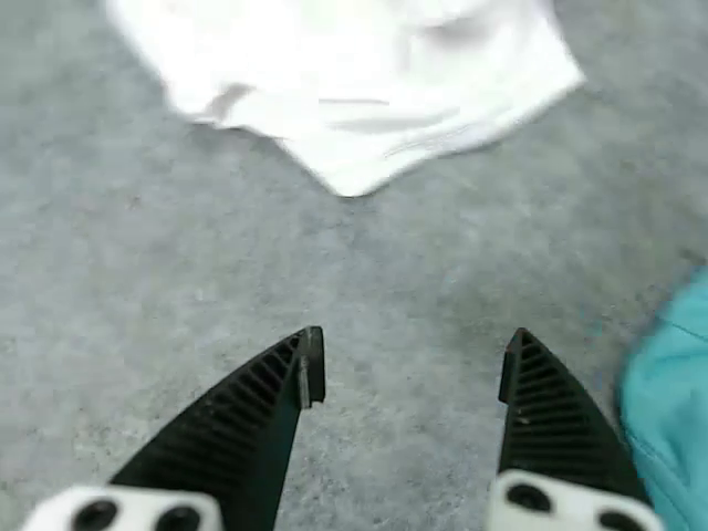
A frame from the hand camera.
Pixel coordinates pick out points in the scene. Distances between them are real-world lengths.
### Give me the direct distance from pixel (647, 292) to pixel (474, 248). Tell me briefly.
~6.7 centimeters

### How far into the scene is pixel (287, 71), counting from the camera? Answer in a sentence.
It's 18.2 centimeters away.

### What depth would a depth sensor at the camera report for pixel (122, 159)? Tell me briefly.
Looks like 18.9 centimeters.

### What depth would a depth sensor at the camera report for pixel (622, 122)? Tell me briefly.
About 18.3 centimeters.

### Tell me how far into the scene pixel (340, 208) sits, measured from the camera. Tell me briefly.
Maybe 18.9 centimeters.

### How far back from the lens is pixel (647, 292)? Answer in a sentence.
It's 19.1 centimeters away.

